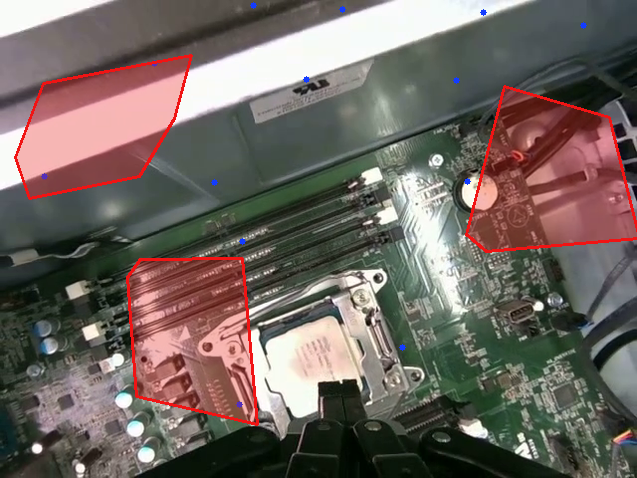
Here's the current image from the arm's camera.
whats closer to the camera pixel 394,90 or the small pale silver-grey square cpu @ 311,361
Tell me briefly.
I'd say pixel 394,90.
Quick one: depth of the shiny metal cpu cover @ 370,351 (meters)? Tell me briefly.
About 0.200 metres.
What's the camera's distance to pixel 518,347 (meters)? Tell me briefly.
Approximately 0.213 metres.
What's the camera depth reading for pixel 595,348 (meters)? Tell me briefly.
The camera is 0.227 metres from pixel 595,348.
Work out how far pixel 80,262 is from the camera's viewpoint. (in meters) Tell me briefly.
Looks like 0.193 metres.
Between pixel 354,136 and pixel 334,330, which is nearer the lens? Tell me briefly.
Pixel 354,136 sits closer.
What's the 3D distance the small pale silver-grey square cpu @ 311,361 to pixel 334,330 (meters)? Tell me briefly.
Somewhere around 0.020 metres.
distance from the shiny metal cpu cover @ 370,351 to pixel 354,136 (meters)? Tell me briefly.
Somewhere around 0.106 metres.
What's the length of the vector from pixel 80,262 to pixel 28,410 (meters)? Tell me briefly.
0.078 metres or so.
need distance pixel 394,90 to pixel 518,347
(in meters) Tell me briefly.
~0.164 metres
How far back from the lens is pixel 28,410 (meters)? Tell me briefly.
The depth is 0.193 metres.
